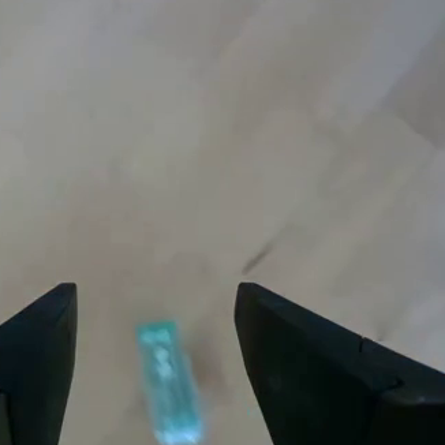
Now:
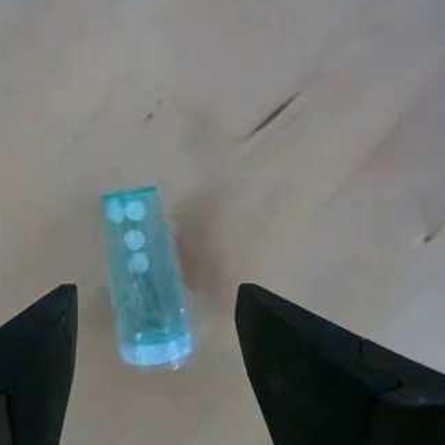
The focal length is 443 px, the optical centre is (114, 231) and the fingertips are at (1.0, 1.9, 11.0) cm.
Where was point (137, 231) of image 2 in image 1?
[163, 349]
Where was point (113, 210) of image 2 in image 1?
[147, 335]
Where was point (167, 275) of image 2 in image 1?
[182, 383]
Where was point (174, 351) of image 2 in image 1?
[190, 432]
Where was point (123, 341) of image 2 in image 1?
[156, 429]
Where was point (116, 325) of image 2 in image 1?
[151, 417]
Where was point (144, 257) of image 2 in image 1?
[168, 366]
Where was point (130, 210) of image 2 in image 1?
[159, 334]
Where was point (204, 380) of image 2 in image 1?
out of view
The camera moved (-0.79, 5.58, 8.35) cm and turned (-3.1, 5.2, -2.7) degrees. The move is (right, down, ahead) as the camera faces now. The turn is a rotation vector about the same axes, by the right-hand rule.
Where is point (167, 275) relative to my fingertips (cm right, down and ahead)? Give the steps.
In image 1: (182, 383)
Lens distortion: small
Without the rotation = (182, 383) rotated by (3.1, -5.2, 2.7) degrees = (134, 357)
Parallax in y = 357 - 275 = 82 px
Pixels from centre = 357 - 231 = 126 px
Depth = (focal length · move down - pixels from centre · move ahead) / parallax = (443 · 5.58 - 126 · 8.35) / 82 = (2471.94 - 1052.1) / 82 = 1419.84 / 82 = 17.3 cm
Right of the camera = (x - centre x) · depth / focal length = (167 - 114) · 17.3 / 443 = 2.1 cm
Down from the camera = (y - centre y) · depth / focal length = (275 - 231) · 17.3 / 443 = 1.7 cm
Offset = (right, down, depth) - fingertips = (2.1, 1.7, 17.3) - (1.0, 1.9, 11.0) = (1.1, -0.2, 6.3) cm
Between the fingers? no
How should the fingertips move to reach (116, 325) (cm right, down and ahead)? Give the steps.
In image 1: (151, 417)
Lens distortion: small
Without the rotation = (151, 417) rotated by (3.1, -5.2, 2.7) degrees = (102, 390)
Parallax in y = 390 - 325 = 65 px
Pixels from centre = 390 - 231 = 159 px
Depth = (focal length · move down - pixels from centre · move ahead) / parallax = (443 · 5.58 - 159 · 8.35) / 65 = (2471.94 - 1327.65) / 65 = 1144.29 / 65 = 17.6 cm
Right of the camera = (x - centre x) · depth / focal length = (116 - 114) · 17.6 / 443 = 0.1 cm
Down from the camera = (y - centre y) · depth / focal length = (325 - 231) · 17.6 / 443 = 3.7 cm
Offset = (right, down, depth) - fingertips = (0.1, 3.7, 17.6) - (1.0, 1.9, 11.0) = (-0.9, 1.8, 6.6) cm
Between the fingers? no
